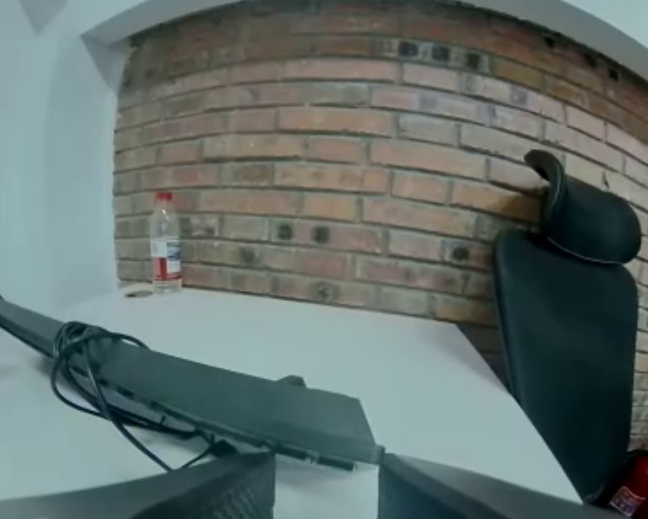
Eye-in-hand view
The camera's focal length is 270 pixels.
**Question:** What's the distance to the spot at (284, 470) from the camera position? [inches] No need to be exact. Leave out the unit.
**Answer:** 6

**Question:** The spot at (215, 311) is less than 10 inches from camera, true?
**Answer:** No

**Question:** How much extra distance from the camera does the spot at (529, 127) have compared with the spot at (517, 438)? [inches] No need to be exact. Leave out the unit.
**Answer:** 12

